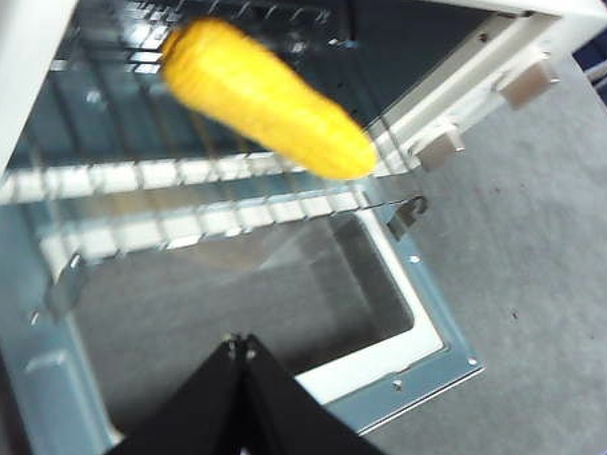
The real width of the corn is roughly 4.1 cm.
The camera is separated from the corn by 29.8 cm.
